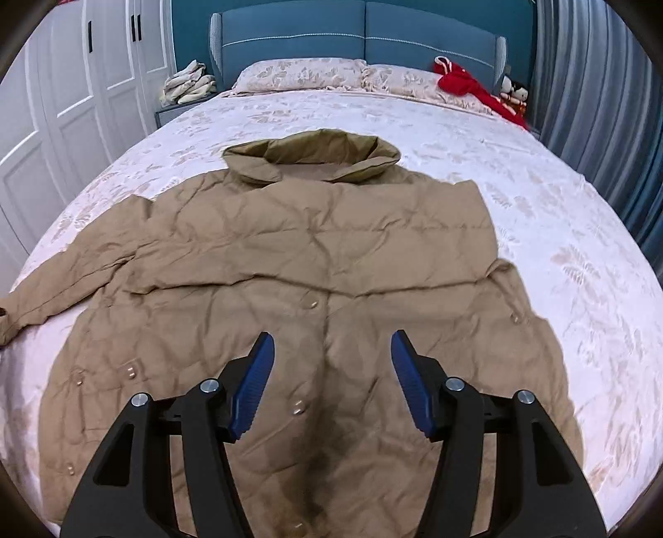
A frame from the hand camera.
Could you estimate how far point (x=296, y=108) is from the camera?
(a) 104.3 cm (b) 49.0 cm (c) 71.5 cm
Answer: c
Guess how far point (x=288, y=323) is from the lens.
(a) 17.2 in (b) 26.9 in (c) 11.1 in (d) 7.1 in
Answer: d
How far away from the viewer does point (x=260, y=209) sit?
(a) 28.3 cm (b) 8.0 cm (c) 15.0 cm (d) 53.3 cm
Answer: a
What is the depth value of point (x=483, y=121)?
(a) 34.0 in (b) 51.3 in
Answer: a
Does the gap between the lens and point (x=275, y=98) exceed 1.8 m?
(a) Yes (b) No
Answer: b
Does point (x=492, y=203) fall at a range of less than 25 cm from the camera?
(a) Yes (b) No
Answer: b
